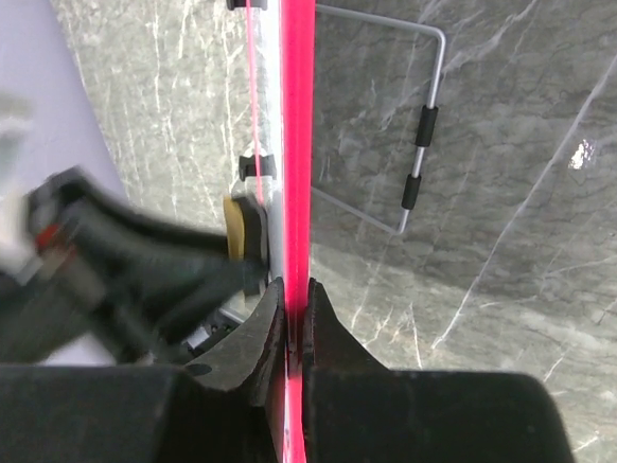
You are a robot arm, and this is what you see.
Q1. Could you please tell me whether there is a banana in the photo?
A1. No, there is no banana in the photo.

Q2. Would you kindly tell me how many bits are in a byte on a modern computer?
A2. There are eight bits in a byte.

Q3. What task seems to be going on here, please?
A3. Holding and possibly wiping a board

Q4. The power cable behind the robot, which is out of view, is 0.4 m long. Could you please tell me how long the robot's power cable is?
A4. The power cable is 0.4 m long.

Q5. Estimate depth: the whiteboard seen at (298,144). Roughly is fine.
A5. Its depth is about 9 centimeters.

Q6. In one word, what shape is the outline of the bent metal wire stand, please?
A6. Rectangular

